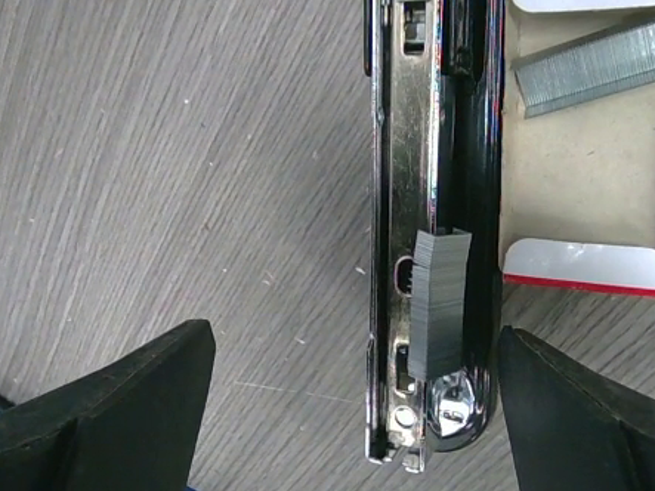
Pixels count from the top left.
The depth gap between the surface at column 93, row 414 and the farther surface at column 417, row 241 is 4.4 cm.
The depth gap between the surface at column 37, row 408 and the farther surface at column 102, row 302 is 14.3 cm.
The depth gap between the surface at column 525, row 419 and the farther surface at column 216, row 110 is 6.7 cm.
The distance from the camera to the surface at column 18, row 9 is 21.6 cm.
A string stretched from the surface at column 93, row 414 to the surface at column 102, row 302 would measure 15.7 cm.
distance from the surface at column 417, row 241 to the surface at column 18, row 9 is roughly 17.8 cm
